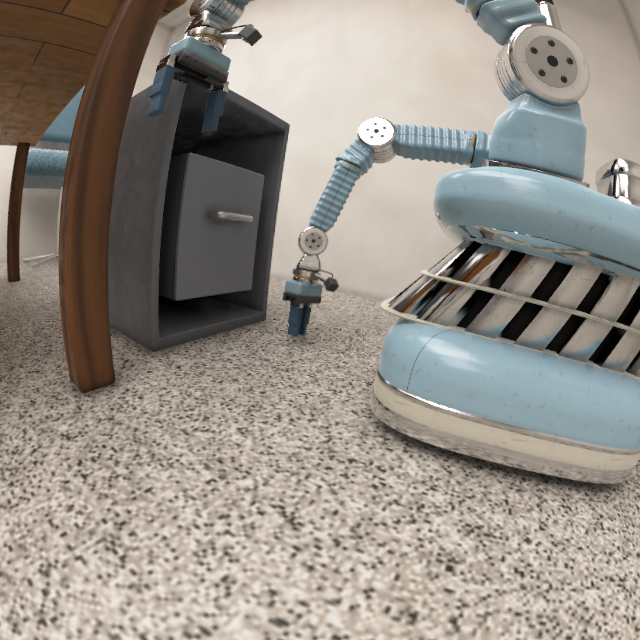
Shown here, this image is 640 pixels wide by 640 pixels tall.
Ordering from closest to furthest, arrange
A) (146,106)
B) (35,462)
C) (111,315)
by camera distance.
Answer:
(35,462)
(146,106)
(111,315)

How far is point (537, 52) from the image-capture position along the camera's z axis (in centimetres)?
18.5

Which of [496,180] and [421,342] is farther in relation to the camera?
[421,342]

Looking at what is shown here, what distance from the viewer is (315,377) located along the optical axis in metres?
0.579

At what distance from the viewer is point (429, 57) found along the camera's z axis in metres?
1.136

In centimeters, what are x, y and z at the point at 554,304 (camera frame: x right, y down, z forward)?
(29.5, -1.9, 30.3)

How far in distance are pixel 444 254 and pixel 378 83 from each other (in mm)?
1028

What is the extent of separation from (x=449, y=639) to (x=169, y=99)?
85.4 cm

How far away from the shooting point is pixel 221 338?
0.712 m

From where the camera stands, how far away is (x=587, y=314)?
0.910ft

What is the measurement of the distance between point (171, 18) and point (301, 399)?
12.535ft

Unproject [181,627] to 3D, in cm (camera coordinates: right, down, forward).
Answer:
(-9.9, 22.0, 12.0)

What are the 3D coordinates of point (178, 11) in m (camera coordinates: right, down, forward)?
(-1.421, -3.098, 1.667)

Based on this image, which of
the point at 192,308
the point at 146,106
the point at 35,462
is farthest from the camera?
the point at 192,308

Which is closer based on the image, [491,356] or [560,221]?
[560,221]

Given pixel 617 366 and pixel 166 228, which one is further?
pixel 166 228

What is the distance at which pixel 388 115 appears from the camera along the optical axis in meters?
1.324

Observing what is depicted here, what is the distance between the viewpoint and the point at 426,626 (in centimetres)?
13.9

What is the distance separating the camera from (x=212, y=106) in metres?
0.380

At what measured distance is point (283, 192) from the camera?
5.551 ft

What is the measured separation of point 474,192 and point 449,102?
4.566 feet

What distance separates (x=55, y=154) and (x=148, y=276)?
165.8 centimetres

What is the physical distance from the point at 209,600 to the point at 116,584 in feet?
0.254
